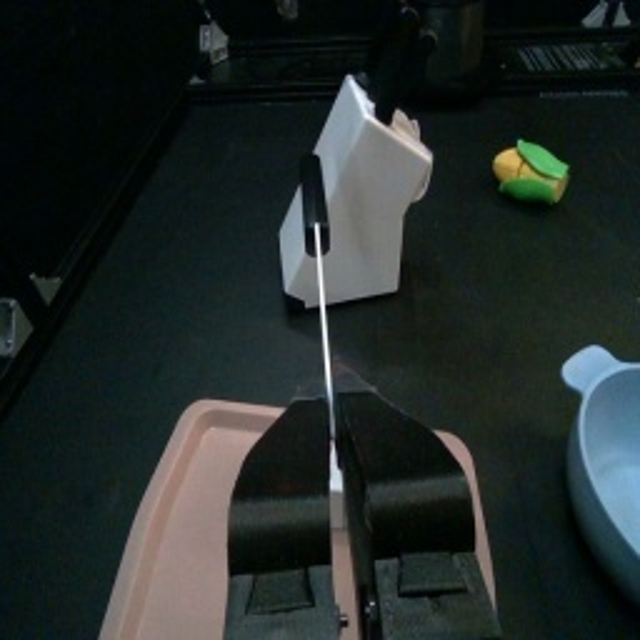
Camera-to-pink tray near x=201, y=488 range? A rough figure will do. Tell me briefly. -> Its depth is about 27 cm.
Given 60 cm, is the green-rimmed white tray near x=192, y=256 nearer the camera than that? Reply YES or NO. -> No green-rimmed white tray in view, so I can't say.
